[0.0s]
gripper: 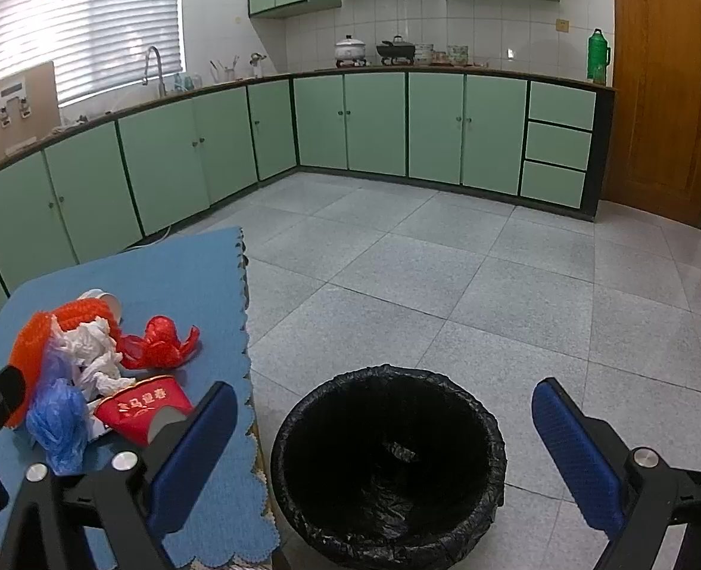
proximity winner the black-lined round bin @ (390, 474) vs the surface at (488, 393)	The black-lined round bin @ (390, 474).
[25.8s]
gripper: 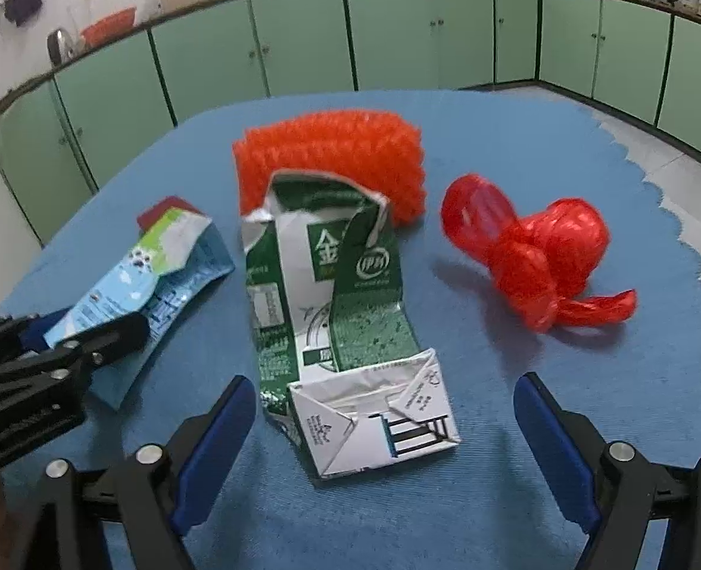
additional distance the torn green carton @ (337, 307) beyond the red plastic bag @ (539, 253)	0.1 feet.
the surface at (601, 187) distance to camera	0.7 feet.
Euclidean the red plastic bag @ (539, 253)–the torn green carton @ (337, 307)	0.3 feet.
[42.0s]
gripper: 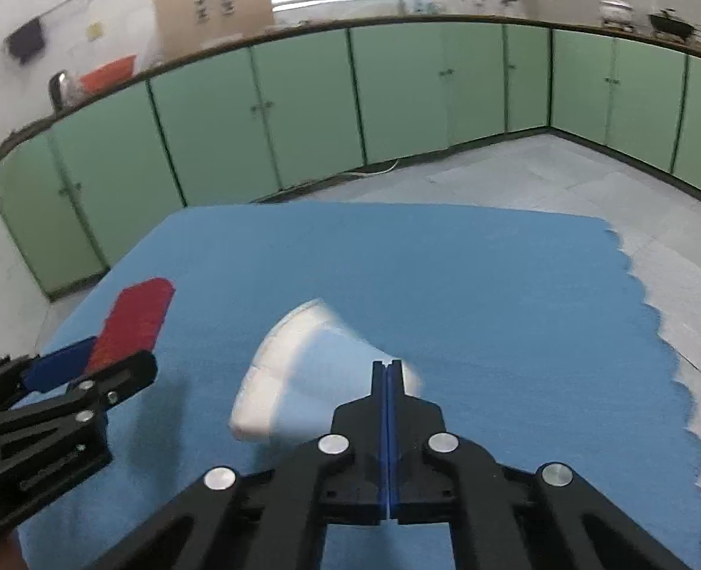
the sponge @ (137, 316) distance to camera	0.6 feet.
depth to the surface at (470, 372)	0.7 feet.
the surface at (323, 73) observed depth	4.6 feet.
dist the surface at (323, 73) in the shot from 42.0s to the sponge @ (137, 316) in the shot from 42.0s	5.0 feet.
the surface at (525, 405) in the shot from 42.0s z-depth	0.6 feet.
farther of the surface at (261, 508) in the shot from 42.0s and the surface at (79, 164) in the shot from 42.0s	The surface at (79, 164) in the shot from 42.0s.
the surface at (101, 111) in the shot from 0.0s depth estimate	5.5 feet.
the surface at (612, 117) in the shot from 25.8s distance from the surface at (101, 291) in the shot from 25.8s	7.8 feet.
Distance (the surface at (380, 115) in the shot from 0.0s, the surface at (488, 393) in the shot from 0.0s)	6.1 feet.
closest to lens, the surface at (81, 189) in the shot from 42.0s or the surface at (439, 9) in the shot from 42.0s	The surface at (81, 189) in the shot from 42.0s.
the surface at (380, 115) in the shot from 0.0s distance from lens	7.1 feet.
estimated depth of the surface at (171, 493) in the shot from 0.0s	0.2 feet.
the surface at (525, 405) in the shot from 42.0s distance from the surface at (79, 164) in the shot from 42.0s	5.3 feet.
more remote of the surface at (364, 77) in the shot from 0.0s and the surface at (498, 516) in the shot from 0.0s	The surface at (364, 77) in the shot from 0.0s.
